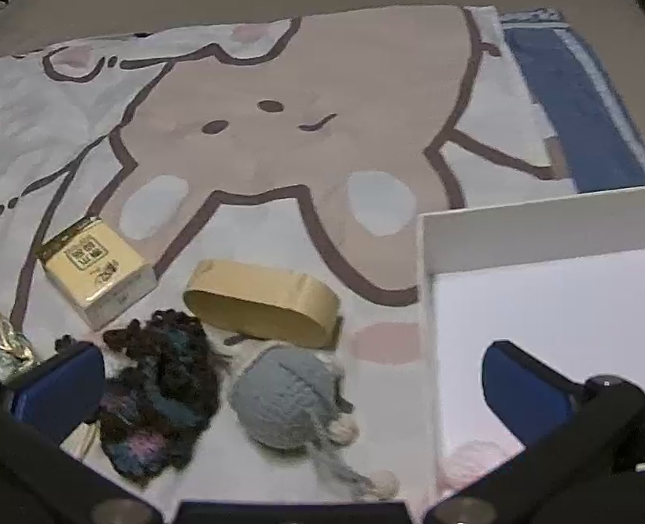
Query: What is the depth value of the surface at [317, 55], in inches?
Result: 20.0 in.
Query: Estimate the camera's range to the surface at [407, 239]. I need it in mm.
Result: 365 mm.
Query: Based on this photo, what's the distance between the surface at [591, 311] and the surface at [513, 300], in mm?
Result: 46 mm.
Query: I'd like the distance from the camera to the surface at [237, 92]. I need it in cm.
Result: 49.8 cm.
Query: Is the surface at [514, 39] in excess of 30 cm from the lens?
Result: Yes.
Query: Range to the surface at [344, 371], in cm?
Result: 31.6 cm.
